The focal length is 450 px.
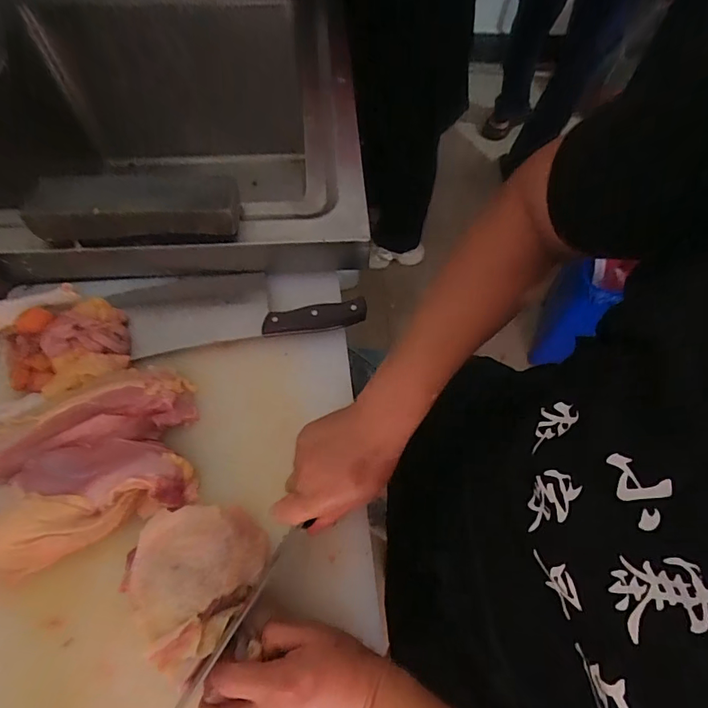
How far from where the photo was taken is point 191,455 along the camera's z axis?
504mm

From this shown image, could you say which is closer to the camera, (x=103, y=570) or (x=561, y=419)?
(x=561, y=419)

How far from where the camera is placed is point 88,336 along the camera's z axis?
1.685ft

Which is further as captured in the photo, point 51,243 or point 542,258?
point 51,243

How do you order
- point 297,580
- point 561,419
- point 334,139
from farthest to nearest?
point 334,139, point 297,580, point 561,419

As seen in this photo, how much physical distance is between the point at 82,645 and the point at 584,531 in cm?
44.4

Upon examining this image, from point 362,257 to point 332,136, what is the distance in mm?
195

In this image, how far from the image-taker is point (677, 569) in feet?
0.68

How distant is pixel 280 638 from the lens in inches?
13.81

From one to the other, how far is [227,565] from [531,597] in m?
0.26

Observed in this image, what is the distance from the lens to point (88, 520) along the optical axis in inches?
16.30

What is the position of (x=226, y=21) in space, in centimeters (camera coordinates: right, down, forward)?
(-22.8, -59.0, 87.7)

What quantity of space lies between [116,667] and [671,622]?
1.467ft

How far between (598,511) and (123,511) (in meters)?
0.41

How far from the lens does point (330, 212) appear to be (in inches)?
22.49

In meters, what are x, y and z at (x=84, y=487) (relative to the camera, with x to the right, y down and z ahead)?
(-0.255, 0.127, 0.420)

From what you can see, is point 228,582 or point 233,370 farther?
point 233,370

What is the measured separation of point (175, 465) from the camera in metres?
0.45

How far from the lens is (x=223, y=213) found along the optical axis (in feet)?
1.69

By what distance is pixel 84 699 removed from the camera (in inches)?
14.78

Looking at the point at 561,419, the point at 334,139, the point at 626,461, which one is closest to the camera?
the point at 626,461

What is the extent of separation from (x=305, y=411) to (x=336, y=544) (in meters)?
0.17

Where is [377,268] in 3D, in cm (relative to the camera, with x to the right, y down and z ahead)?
(8.4, -29.8, 165.7)
